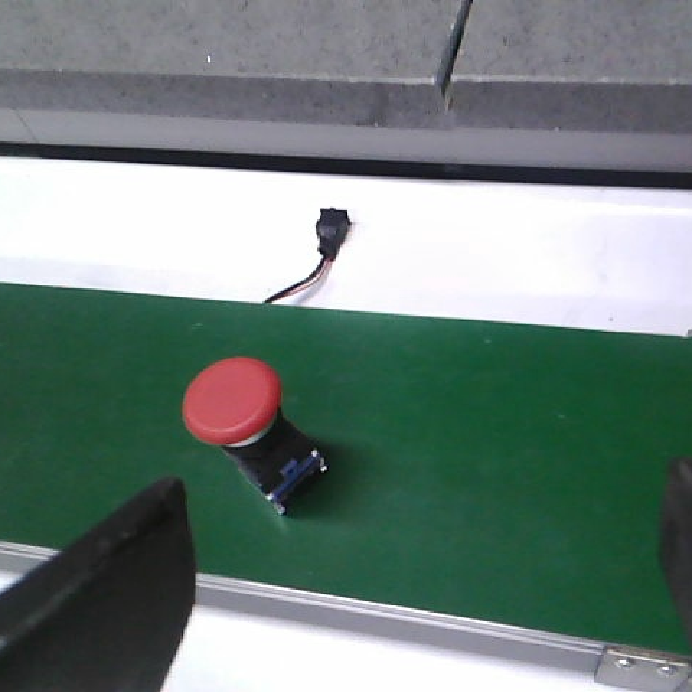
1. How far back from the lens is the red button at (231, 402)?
about 26.5 centimeters
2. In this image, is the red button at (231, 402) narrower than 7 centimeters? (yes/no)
yes
